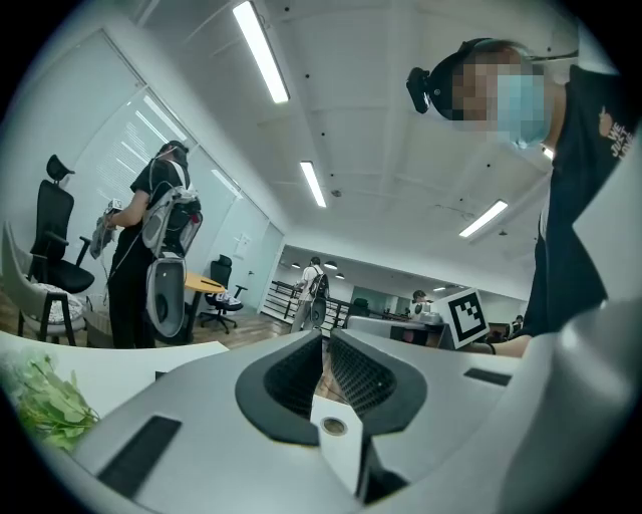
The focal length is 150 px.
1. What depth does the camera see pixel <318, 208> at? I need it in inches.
182.8 inches
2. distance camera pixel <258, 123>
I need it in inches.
87.7 inches
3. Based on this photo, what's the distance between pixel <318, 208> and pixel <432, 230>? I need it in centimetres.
351.1 centimetres
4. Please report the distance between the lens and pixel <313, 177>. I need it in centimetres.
246.7 centimetres
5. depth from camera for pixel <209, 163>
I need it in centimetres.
174.8 centimetres
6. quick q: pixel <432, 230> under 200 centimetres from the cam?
No
